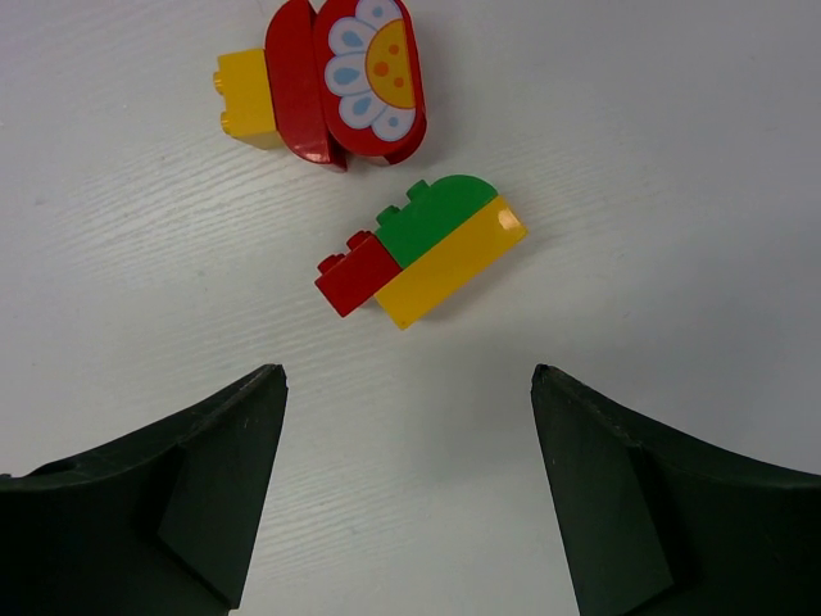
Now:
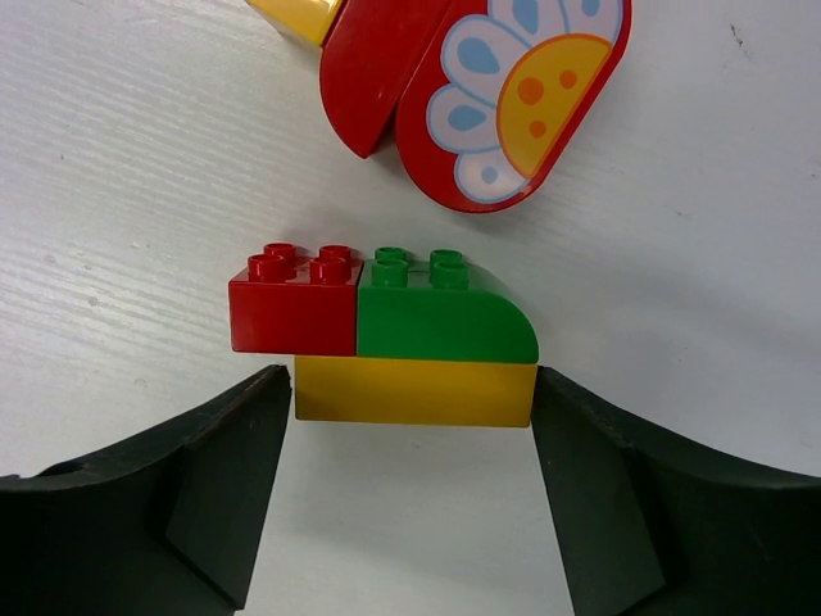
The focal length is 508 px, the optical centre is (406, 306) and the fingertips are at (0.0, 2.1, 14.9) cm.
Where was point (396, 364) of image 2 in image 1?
[424, 259]
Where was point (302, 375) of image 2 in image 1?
[383, 306]
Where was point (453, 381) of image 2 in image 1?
[461, 244]
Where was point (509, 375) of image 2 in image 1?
[489, 213]
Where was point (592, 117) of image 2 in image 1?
[427, 58]
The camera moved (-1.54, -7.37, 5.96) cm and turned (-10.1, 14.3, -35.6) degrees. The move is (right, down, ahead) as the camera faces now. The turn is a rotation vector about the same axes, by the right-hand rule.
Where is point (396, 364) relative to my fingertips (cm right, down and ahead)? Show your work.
In image 1: (424, 259)
Lens distortion: small
Without the rotation = (424, 259) rotated by (10.1, -14.3, 35.6) degrees = (356, 151)
Shift in y = 151 − 364 = -213 px
Pixels from centre = 151 − 306 = -155 px
Depth = (focal length × move down − pixels from centre × move ahead) / shift = (508 × (-7.37) − (-155) × 5.96) / (-213) = (-3743.96 − (-923.8)) / (-213) = -2820.16 / (-213) = 13.2 cm
Right of the camera = (x − centre x) × depth / focal length = (396 − 406) × 13.2 / 508 = -0.3 cm
Down from the camera = (y − centre y) × depth / focal length = (364 − 306) × 13.2 / 508 = 1.5 cm
From the fingertips = (right, down, depth) − fingertips = (-0.3, 1.5, 13.2) − (0.0, 2.1, 14.9) = (-0.3, -0.6, -1.7) cm
Would the fingertips close on that exact spot? maybe
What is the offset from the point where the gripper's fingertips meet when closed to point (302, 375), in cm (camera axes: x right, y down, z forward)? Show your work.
In image 1: (383, 306)
Lens distortion: small
Without the rotation = (383, 306) rotated by (10.1, -14.3, 35.6) degrees = (291, 165)
Shift in y = 165 − 375 = -210 px
Pixels from centre = 165 − 306 = -141 px
Depth = (focal length × move down − pixels from centre × move ahead) / shift = (508 × (-7.37) − (-141) × 5.96) / (-210) = (-3743.96 − (-840.36)) / (-210) = -2903.6 / (-210) = 13.8 cm
Right of the camera = (x − centre x) × depth / focal length = (302 − 406) × 13.8 / 508 = -2.8 cm
Down from the camera = (y − centre y) × depth / focal length = (375 − 306) × 13.8 / 508 = 1.9 cm
From the fingertips = (right, down, depth) − fingertips = (-2.8, 1.9, 13.8) − (0.0, 2.1, 14.9) = (-2.8, -0.2, -1.1) cm
Would the fingertips close on that exact spot? maybe
